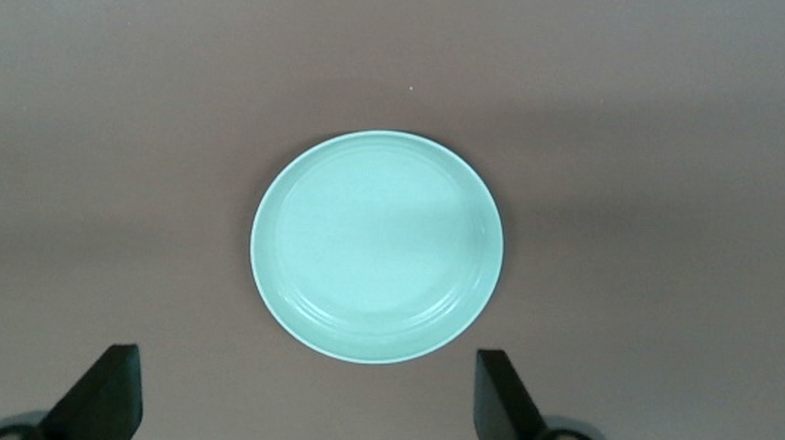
<question>Test item: indicate whether the blue plate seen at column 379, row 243 is located left or right of the gripper.</question>
<answer>right</answer>
<question>Moving forward 9 inches along where it's aimed, does the hand stay short of the blue plate? Answer yes or no.</question>
<answer>yes</answer>
